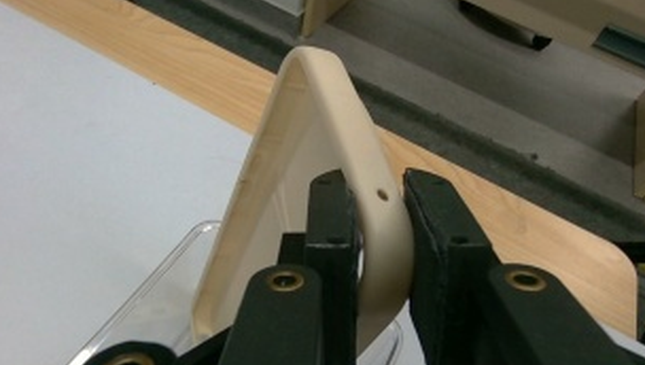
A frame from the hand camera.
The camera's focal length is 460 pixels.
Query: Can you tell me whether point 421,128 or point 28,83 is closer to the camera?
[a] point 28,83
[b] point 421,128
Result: [a]
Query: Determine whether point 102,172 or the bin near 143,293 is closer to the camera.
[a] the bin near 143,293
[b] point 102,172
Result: [a]
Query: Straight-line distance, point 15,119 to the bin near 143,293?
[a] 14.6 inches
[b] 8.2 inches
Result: [b]
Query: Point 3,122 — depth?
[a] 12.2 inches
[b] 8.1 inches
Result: [a]
